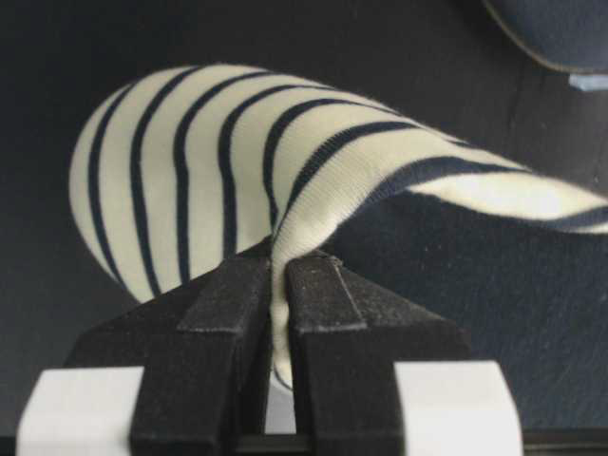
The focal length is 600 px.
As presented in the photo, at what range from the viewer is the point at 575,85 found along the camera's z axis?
0.808 feet

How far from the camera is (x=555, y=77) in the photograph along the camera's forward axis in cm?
24.8

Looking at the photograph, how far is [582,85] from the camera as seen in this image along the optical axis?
24.4cm
